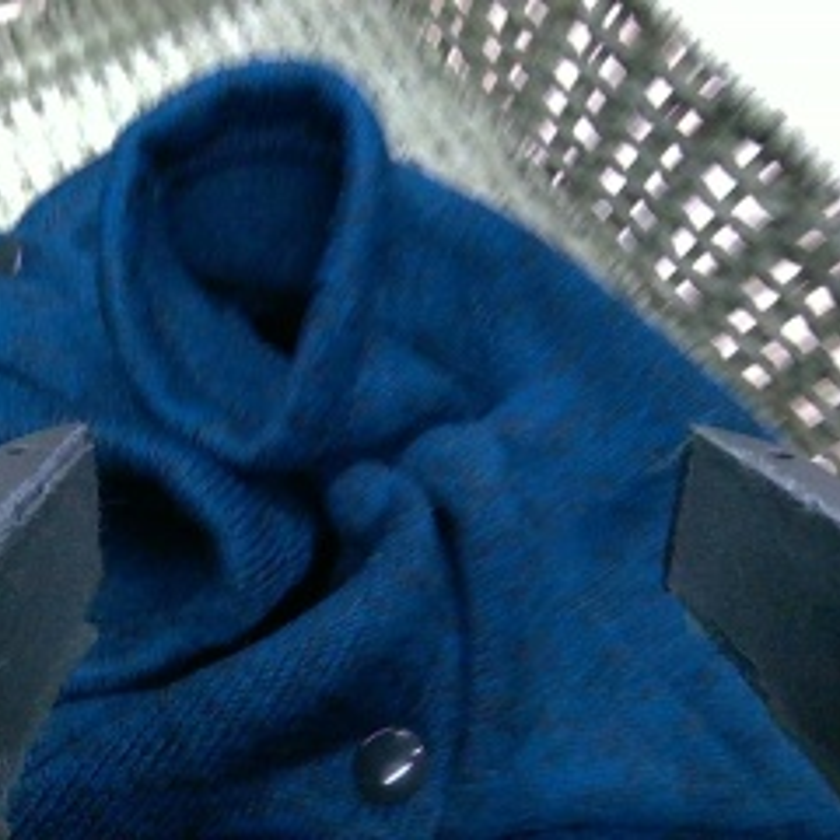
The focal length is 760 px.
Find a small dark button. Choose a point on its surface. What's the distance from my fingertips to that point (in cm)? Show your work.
Where the fingertips would meet: pixel (383, 470), depth ≈ 11.4 cm
Small dark button: pixel (393, 761), depth ≈ 12.8 cm
Forward = object depth − fingertip depth = 12.8 − 11.4 = 1.4 cm
Right of the fingertips ≈ 0.3 cm
Down from the fingertips ≈ 5.0 cm
Straight-line distance = √(forward² + right² + down²) = √(1.4² + 0.3² + 5.0²) = 5.2 cm
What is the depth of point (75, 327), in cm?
15.3
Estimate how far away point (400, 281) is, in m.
0.16
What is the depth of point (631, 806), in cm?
12.8
